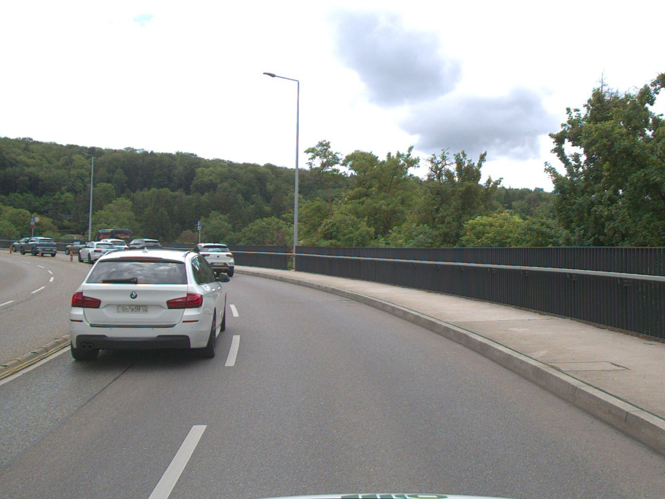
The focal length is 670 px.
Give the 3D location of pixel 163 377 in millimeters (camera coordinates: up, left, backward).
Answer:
(-1469, 2028, -8158)

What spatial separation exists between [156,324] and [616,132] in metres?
10.9

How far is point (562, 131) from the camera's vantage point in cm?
1831

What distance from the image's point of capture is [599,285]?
37.7 ft

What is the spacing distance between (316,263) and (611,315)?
76.4 feet

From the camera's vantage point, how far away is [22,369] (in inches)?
333

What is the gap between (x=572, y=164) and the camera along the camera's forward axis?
18.4m

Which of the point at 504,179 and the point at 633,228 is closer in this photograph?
the point at 633,228

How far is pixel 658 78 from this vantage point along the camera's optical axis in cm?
1294

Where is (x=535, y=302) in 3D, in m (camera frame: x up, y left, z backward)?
(-1.08, -4.36, -14.25)

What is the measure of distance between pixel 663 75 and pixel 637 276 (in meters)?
4.92

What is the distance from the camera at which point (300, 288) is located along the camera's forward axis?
24767 millimetres

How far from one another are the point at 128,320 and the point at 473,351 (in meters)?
4.90

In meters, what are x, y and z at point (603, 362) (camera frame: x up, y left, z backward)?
(-1.26, -3.17, -7.73)

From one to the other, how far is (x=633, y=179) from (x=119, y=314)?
35.6 ft

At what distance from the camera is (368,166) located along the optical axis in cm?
4051

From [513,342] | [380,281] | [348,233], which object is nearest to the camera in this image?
[513,342]

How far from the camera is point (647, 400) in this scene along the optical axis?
19.3ft

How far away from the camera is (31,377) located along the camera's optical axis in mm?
8261

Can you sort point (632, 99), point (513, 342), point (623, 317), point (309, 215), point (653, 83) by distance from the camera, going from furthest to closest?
point (309, 215) > point (632, 99) > point (653, 83) > point (623, 317) > point (513, 342)

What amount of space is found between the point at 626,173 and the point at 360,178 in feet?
109

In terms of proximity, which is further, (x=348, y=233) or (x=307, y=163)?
(x=307, y=163)

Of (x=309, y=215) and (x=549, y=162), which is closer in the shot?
(x=549, y=162)
